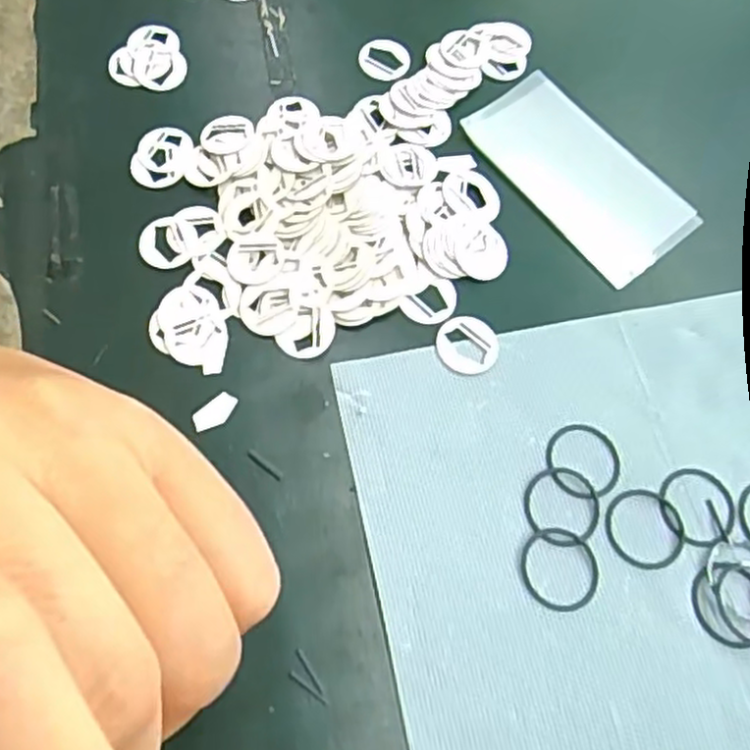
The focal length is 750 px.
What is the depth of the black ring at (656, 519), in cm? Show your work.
Edge pixels: (645, 489), (645, 571)
Physical size ≈ 2.2 cm
Size in the image = 571 - 489 = 82 px
Distance from the camera = focal length * physical size / size in the image = 750 * 2.2 / 82 = 20.1 cm
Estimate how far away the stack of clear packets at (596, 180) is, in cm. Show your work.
Edge pixels: (500, 96), (662, 258)
Physical size ≈ 7.7 cm
Size in the image = sqrt((662 - 500)^2 + (258 - 96)^2) = 229 px
Distance from the camera = focal length * physical size / size in the image = 750 * 7.7 / 229 = 25.2 cm
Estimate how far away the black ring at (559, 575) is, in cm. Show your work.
Edge pixels: (558, 527), (558, 613)
Physical size ≈ 2.3 cm
Size in the image = 613 - 527 = 86 px
Distance from the camera = focal length * physical size / size in the image = 750 * 2.3 / 86 = 20.1 cm
